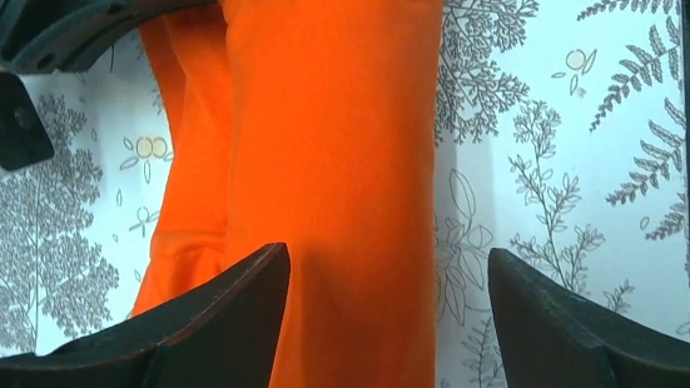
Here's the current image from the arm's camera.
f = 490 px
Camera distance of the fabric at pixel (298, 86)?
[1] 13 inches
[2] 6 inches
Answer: 2
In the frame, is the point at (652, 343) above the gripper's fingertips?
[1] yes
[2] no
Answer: 2
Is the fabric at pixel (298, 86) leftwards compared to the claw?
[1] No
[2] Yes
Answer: 2
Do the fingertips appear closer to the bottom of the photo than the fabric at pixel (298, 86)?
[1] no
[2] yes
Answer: 2
